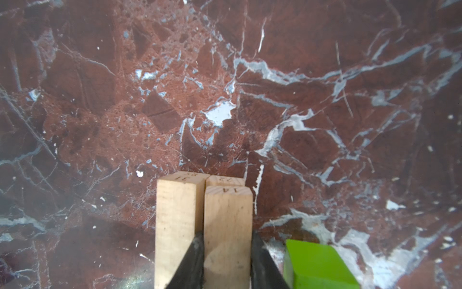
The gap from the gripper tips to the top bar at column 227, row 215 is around 20 mm.
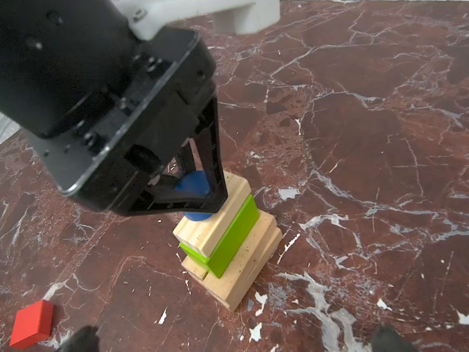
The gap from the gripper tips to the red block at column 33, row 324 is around 256 mm.
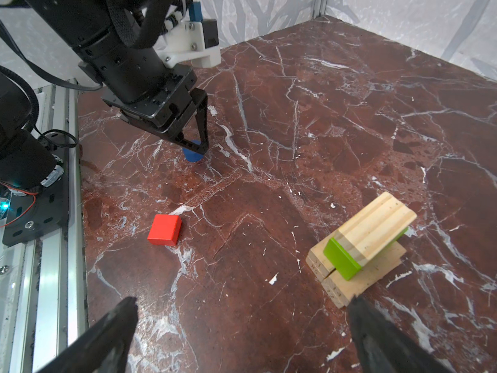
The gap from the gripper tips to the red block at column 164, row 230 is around 175 mm.
